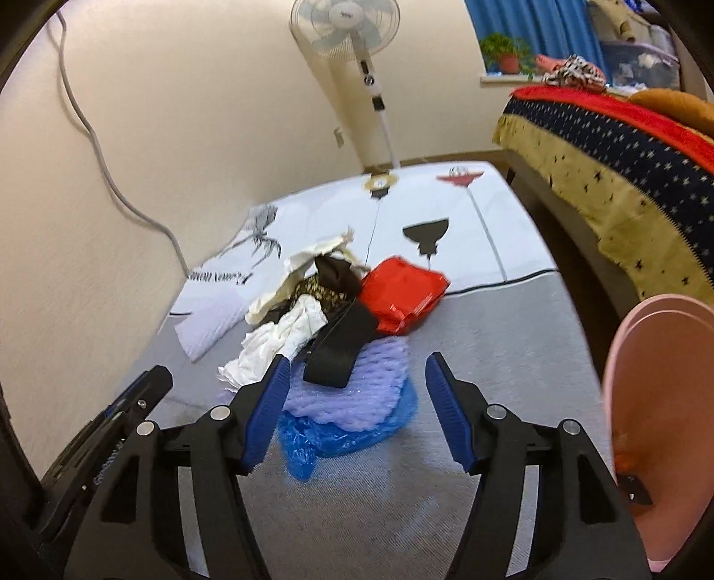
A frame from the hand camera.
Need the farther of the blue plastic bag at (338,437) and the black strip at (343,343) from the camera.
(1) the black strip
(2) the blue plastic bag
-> 1
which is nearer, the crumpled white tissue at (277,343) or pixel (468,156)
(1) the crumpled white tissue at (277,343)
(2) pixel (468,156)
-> 1
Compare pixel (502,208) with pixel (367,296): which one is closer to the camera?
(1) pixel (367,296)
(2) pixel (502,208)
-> 1
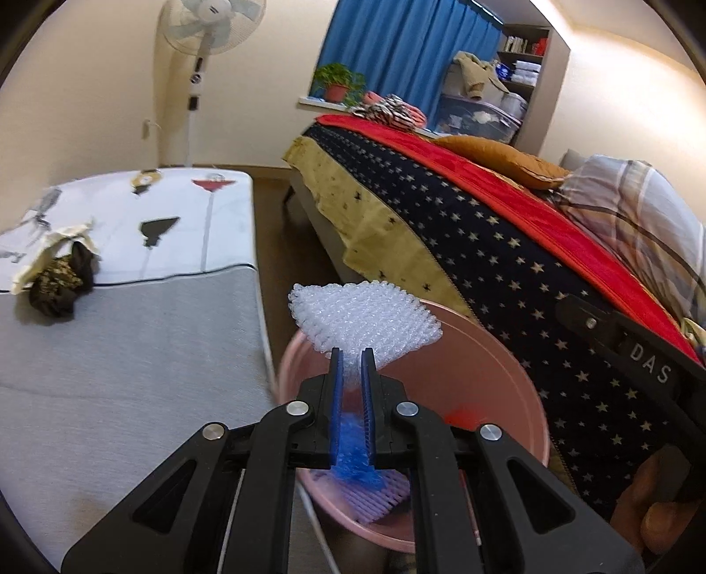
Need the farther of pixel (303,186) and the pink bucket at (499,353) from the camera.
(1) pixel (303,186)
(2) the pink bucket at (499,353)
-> 1
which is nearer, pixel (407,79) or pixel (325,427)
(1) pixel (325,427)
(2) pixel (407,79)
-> 1
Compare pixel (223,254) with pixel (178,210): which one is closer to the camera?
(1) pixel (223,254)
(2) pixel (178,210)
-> 1
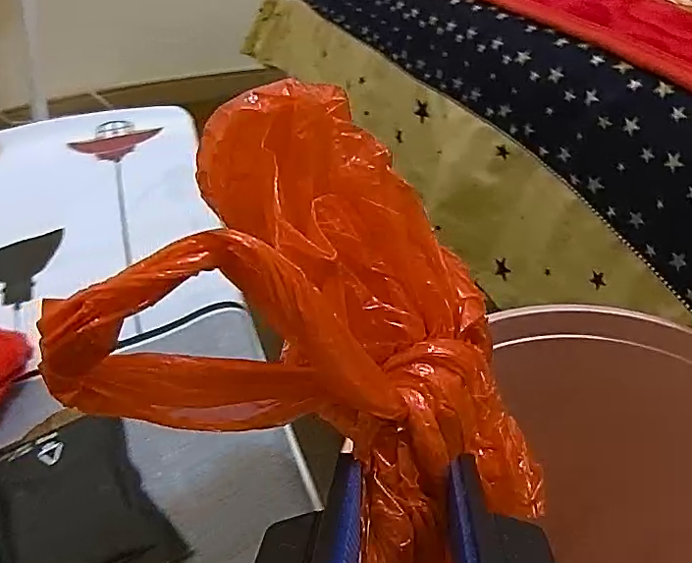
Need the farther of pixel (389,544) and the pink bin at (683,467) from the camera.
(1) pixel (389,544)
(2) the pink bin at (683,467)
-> 2
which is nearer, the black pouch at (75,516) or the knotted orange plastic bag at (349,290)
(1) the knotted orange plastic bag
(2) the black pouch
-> 1
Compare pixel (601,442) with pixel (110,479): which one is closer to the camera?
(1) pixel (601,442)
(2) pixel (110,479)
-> 2
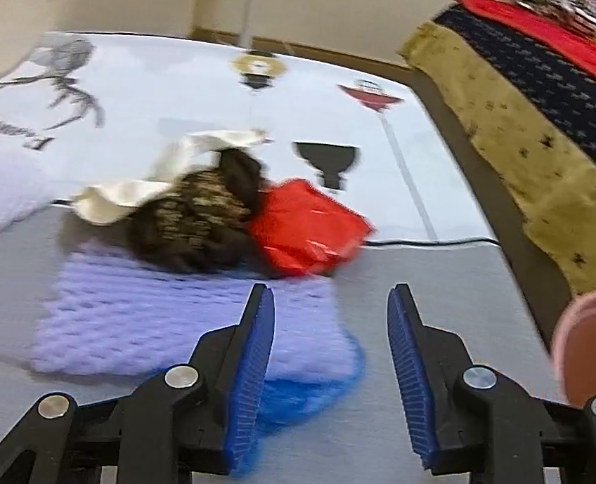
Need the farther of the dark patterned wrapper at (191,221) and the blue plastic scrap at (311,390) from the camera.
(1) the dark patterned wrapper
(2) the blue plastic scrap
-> 1
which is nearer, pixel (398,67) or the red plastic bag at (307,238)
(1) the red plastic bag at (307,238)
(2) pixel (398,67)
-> 1
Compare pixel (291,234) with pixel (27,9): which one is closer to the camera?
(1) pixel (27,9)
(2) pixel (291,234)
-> 2
